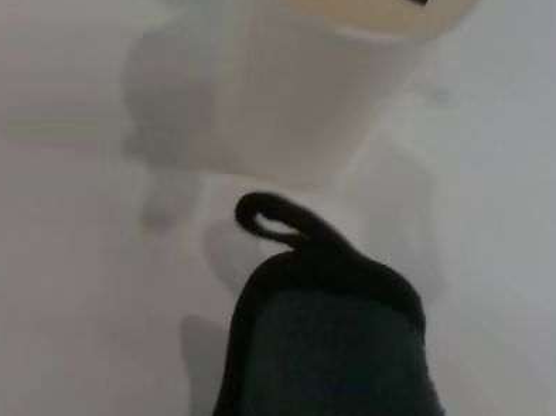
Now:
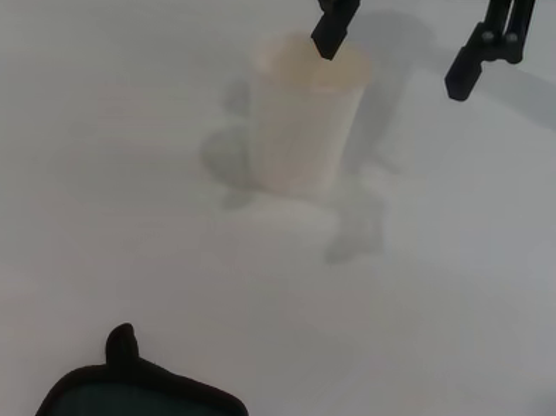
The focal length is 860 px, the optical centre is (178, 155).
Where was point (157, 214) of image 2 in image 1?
[50, 252]
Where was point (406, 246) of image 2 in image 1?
[506, 276]
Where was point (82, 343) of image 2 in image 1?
out of view
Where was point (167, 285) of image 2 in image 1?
out of view
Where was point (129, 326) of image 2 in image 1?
out of view
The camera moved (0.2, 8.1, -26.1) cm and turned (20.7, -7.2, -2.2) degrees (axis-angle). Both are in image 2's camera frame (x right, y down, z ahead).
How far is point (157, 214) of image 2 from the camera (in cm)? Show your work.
In image 1: (50, 252)
Lens distortion: small
Without the rotation = (50, 252) rotated by (-20.7, 7.2, 2.2) degrees = (141, 589)
Disparity in y = 589 - 214 = 375 px
Pixels from centre = 589 - 155 = 434 px
Depth = (focal length * move down - pixels from centre * move ahead) / disparity = (860 * 8.1 - 434 * (-26.1)) / 375 = (6966 - (-11327.4)) / 375 = 18293.4 / 375 = 48.8 cm
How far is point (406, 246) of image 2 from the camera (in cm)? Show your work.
In image 1: (506, 276)
Lens distortion: small
Without the rotation = (506, 276) rotated by (-20.7, 7.2, 2.2) degrees = (682, 665)
Disparity in y = 665 - 246 = 419 px
Pixels from centre = 665 - 155 = 510 px
Depth = (focal length * move down - pixels from centre * move ahead) / disparity = (860 * 8.1 - 510 * (-26.1)) / 419 = (6966 - (-13311)) / 419 = 20277 / 419 = 48.4 cm
